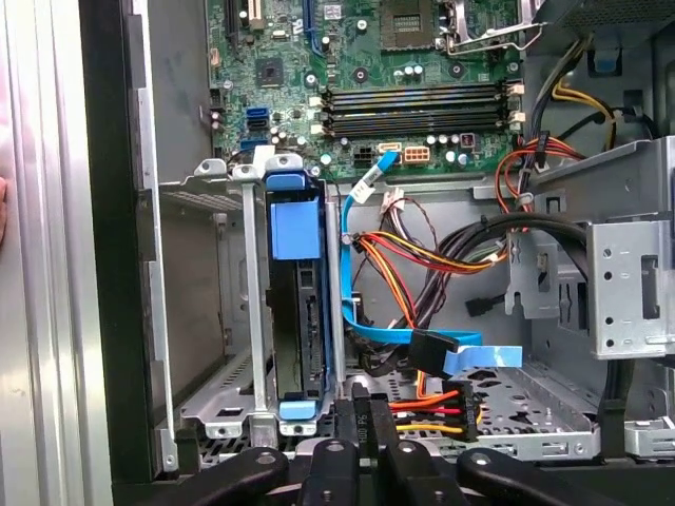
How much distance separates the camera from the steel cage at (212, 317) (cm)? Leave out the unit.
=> 31.3
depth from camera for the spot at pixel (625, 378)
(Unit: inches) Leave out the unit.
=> 7.8
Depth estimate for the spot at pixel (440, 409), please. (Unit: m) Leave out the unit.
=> 0.167
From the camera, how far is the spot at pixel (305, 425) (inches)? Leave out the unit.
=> 7.6
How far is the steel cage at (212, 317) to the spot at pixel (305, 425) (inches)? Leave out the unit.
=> 5.8
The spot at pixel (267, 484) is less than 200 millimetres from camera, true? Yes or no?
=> Yes.
